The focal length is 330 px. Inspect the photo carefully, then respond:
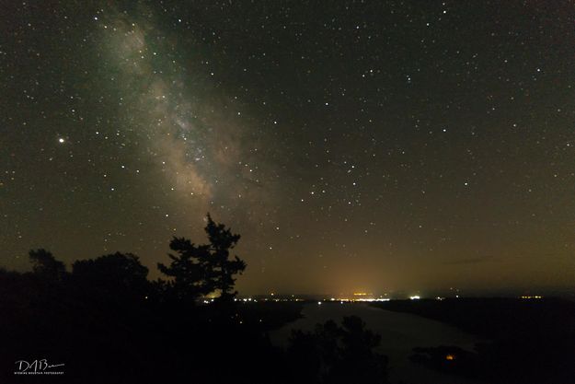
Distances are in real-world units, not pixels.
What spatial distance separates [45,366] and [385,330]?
6132 cm

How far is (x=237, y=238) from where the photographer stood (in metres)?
27.0

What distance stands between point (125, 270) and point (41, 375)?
24518 mm

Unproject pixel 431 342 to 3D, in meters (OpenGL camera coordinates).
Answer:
(22.02, -23.01, -50.09)

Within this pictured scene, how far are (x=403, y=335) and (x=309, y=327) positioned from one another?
52.8 ft

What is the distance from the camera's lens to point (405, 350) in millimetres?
43531

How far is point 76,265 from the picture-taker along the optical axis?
1201 inches

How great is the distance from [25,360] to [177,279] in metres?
17.9

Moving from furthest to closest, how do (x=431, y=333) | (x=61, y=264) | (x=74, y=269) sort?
(x=431, y=333), (x=61, y=264), (x=74, y=269)

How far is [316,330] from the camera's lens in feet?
81.4

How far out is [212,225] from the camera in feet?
87.6

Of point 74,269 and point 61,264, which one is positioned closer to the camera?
point 74,269

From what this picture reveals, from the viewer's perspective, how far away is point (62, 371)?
808 cm

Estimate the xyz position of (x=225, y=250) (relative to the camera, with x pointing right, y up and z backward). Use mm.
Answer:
(-4959, -4663, -26266)

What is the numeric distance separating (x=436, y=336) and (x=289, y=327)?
83.1ft

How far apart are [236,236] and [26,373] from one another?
64.5 ft

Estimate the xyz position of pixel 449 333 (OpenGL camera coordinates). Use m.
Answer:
(30.00, -26.25, -60.50)

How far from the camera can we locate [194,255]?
84.6 ft

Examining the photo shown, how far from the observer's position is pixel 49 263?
38.5m

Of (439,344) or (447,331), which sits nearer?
(439,344)

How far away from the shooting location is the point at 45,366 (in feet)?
26.2

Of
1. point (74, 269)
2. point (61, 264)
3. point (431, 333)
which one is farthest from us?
point (431, 333)
